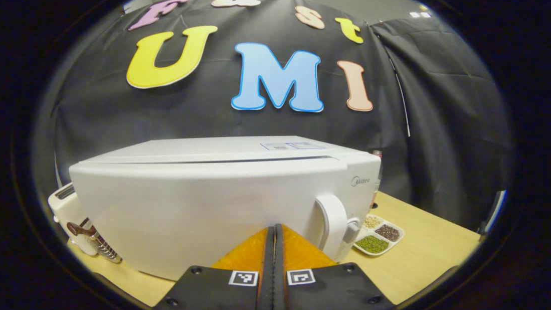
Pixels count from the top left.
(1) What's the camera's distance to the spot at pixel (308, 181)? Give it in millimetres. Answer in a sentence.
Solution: Its depth is about 149 mm.
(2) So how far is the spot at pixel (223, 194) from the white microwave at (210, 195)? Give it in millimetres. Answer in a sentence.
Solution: I get 12 mm.
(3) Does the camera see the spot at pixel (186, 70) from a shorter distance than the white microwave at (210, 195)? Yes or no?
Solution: No
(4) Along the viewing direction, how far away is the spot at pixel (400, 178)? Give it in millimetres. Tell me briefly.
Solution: 776 mm.
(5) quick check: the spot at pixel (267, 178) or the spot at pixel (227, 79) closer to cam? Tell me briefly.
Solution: The spot at pixel (267, 178), it seems.
